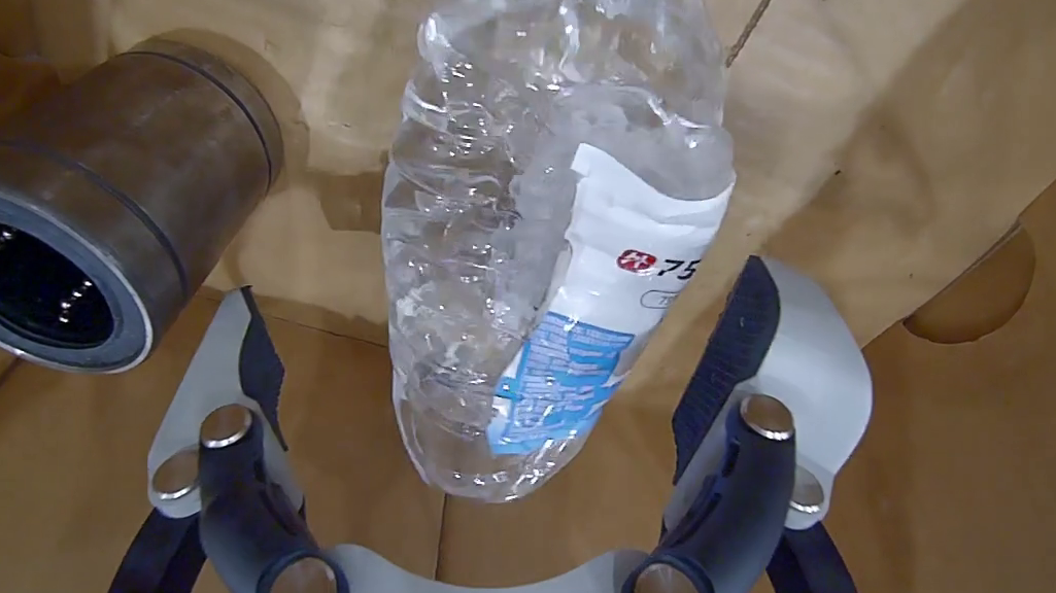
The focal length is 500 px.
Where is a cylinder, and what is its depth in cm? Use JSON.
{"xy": [69, 229], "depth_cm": 8.0}
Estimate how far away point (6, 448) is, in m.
0.125
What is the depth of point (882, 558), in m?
0.163
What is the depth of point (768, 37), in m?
0.115
